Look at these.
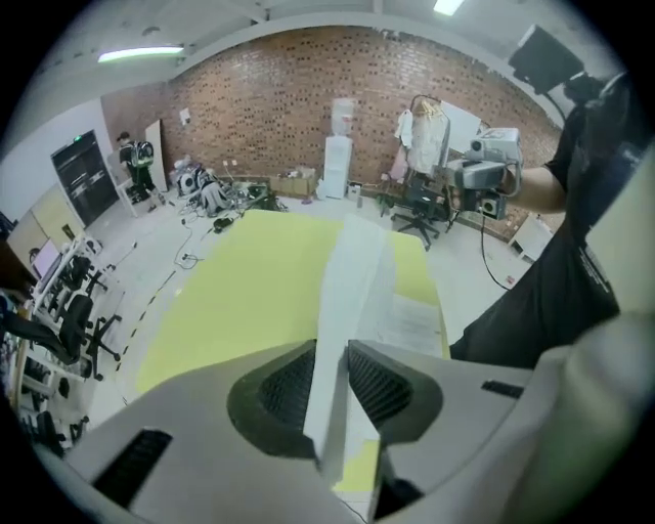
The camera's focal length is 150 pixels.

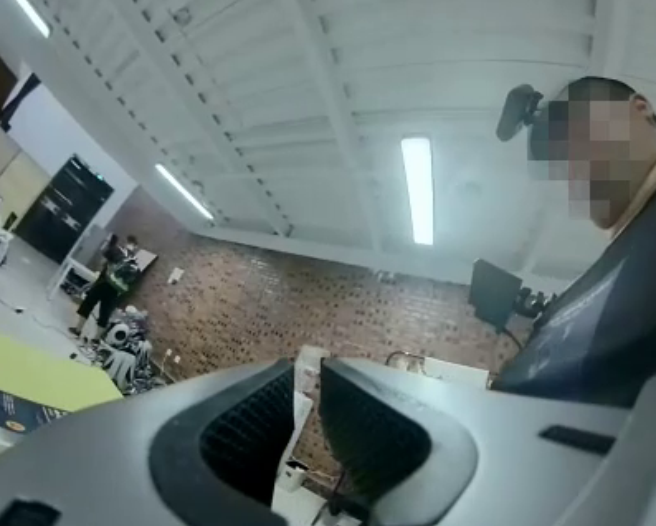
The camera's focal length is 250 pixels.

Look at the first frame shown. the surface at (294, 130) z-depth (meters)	1.9
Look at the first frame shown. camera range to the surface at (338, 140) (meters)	1.7
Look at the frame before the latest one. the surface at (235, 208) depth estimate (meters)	1.9
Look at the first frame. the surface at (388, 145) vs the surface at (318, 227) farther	surface at (388, 145)
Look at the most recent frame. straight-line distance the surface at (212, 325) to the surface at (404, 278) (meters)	2.7
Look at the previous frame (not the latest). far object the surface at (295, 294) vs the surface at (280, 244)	surface at (280, 244)
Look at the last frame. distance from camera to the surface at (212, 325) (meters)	3.4
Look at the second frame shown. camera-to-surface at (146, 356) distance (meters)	3.1
